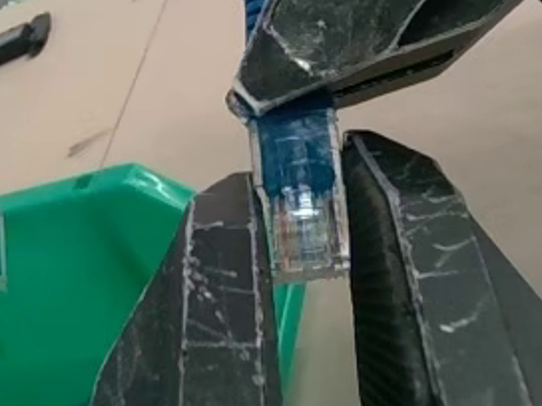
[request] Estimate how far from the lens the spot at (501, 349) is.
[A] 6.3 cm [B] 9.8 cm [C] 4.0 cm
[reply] [A]
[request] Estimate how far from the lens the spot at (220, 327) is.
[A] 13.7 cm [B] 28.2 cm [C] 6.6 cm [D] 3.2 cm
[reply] [C]
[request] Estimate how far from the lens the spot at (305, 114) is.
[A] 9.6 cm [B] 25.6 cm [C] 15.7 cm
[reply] [A]
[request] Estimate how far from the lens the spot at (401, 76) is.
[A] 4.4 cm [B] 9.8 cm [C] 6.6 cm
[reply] [B]
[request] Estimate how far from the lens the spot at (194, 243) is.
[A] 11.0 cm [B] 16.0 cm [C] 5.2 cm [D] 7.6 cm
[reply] [D]
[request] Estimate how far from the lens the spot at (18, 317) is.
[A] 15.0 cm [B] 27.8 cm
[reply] [B]
